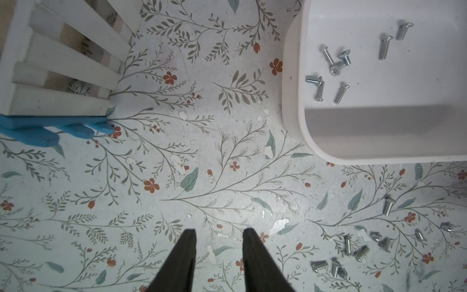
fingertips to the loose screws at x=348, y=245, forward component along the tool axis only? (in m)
0.083
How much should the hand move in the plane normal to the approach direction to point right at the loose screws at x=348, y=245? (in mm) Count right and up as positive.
(175, -133)
